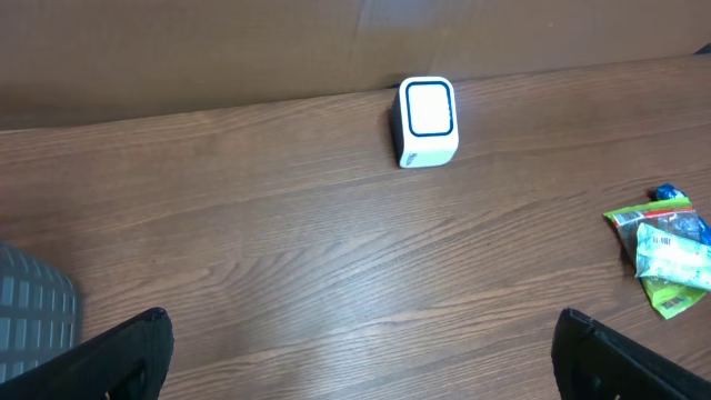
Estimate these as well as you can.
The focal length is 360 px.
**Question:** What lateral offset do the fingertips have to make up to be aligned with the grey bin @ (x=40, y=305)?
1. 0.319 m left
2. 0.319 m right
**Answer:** 1

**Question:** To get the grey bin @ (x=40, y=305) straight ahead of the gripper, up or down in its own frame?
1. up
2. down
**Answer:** 2

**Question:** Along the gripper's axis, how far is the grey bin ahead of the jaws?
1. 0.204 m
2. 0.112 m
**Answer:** 1

